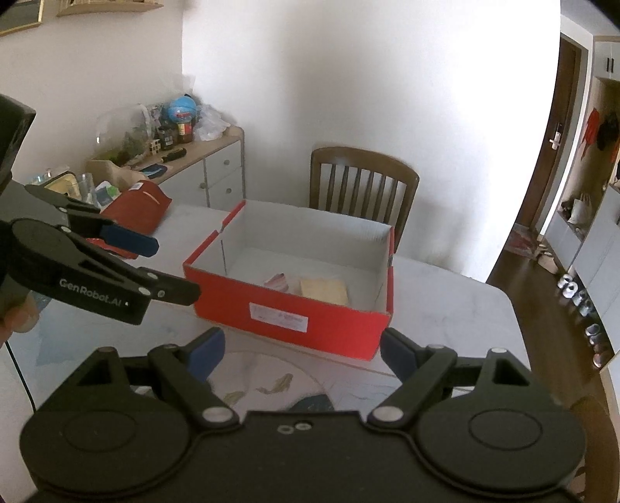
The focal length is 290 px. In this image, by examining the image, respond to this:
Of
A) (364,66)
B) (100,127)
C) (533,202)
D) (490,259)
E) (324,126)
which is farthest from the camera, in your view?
(533,202)

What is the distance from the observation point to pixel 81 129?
2.285ft

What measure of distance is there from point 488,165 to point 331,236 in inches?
35.21

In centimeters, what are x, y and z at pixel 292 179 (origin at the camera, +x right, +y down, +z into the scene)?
(-5.2, -38.9, 128.9)

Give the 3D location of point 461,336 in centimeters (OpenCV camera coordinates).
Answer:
(27.1, 12.4, 43.1)

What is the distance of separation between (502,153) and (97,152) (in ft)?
4.97

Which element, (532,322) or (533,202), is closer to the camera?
(532,322)

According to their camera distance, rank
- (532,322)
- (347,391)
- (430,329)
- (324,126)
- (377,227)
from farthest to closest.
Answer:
1. (532,322)
2. (324,126)
3. (377,227)
4. (430,329)
5. (347,391)

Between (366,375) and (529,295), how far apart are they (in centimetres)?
207.6

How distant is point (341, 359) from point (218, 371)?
0.572 feet

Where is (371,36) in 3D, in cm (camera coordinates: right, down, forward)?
(25.2, -85.4, 80.8)

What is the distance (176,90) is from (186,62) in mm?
148

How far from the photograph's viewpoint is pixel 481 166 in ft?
3.16

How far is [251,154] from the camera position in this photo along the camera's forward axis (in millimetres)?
1272

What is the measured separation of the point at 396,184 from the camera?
1.09 meters

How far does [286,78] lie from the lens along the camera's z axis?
3.306 ft

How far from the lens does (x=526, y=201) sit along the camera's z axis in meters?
2.26

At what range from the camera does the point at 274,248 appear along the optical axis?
57.4 cm

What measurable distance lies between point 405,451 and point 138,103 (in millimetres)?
1259

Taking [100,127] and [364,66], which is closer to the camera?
[100,127]

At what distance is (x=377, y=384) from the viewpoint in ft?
1.20

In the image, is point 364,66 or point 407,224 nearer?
point 364,66

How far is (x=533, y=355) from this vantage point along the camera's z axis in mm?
1277
